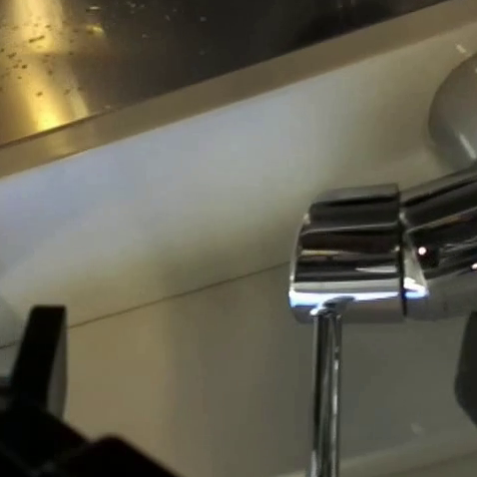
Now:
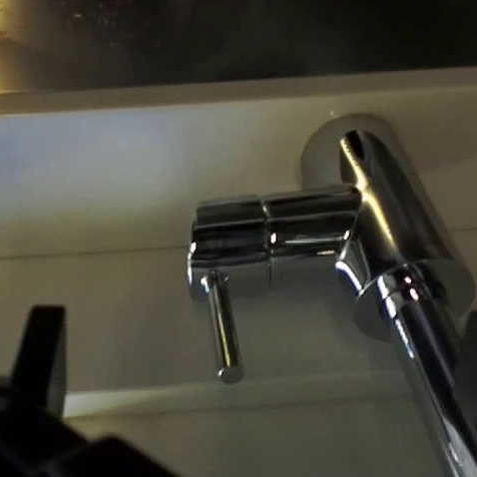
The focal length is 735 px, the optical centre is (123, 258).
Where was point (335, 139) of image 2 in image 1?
[473, 84]
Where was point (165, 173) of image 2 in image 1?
[251, 185]
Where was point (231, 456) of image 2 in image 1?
out of view
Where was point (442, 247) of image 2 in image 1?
out of view
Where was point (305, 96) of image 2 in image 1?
[419, 40]
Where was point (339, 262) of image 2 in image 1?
out of view
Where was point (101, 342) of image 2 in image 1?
[219, 418]
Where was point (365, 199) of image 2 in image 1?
out of view
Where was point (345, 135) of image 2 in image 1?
out of view
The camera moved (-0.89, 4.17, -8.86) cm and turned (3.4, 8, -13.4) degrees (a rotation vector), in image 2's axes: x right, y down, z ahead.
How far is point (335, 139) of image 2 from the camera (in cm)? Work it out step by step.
Match in image 1: (473, 84)
Lens distortion: small
Corrected for the turn = (473, 84) rotated by (-3.4, -8, 13.4) degrees = (376, 206)
Parallax in y = 206 - 139 = 67 px
Pixels from centre = 206 - 258 = -52 px
Depth = (focal length · move down - pixels from centre · move ahead) / parallax = (735 · 4.17 - (-52) · (-8.86)) / 67 = (3064.95 - 460.72) / 67 = 2604.23 / 67 = 38.9 cm
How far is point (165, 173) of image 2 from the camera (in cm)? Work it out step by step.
Match in image 1: (251, 185)
Lens distortion: small
Corrected for the turn = (251, 185) rotated by (-3.4, -8, 13.4) degrees = (156, 248)
Parallax in y = 248 - 173 = 75 px
Pixels from centre = 248 - 258 = -10 px
Depth = (focal length · move down - pixels from centre · move ahead) / parallax = (735 · 4.17 - (-10) · (-8.86)) / 75 = (3064.95 - 88.6) / 75 = 2976.35 / 75 = 39.7 cm
